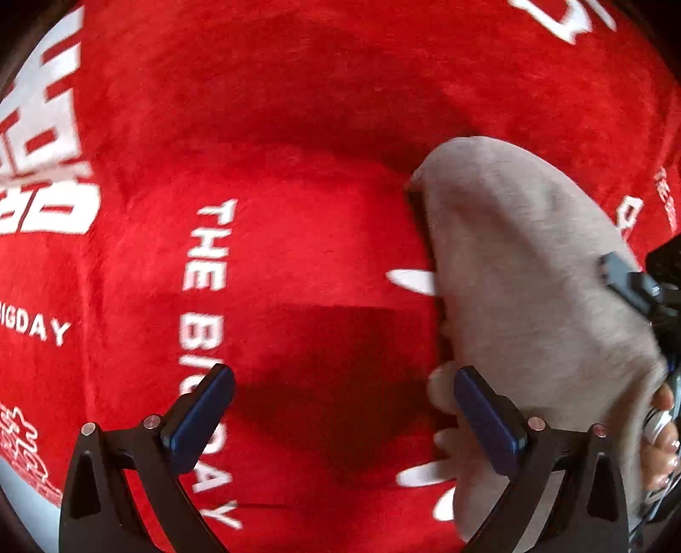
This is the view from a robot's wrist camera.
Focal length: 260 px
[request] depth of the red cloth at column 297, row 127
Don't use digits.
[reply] Two hundred thirteen millimetres
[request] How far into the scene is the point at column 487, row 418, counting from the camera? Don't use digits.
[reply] Seventy-eight millimetres
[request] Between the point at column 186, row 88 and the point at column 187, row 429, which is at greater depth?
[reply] The point at column 186, row 88
